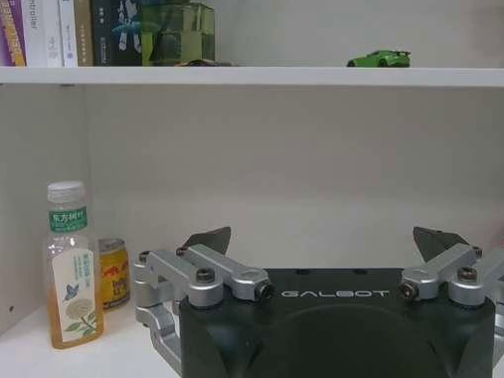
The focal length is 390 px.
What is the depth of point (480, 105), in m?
0.632
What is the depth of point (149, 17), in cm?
52.6
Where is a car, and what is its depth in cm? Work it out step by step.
Position in the image: (378, 60)
Opposite edges: (354, 58), (410, 58)
Size in the image = 410 - 354 = 56 px
Actual size ≈ 6.9 cm
Distance = focal length * actual size / size in the image = 390 * 6.9 / 56 = 48.1 cm
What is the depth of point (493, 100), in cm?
63.0
